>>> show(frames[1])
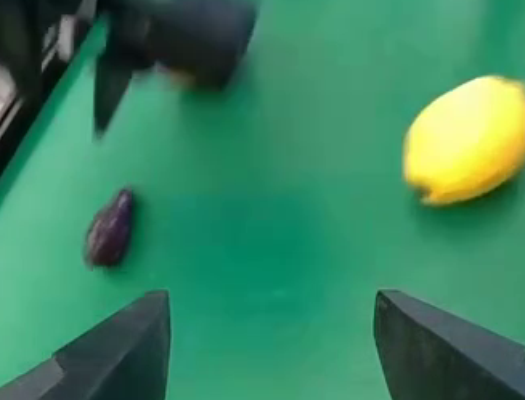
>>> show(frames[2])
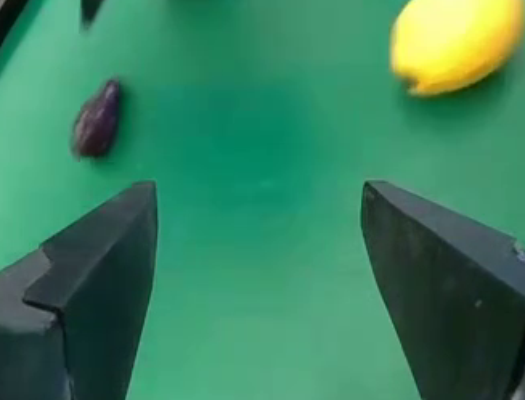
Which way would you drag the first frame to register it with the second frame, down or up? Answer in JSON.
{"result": "up"}
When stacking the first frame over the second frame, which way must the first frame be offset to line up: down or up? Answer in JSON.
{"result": "up"}
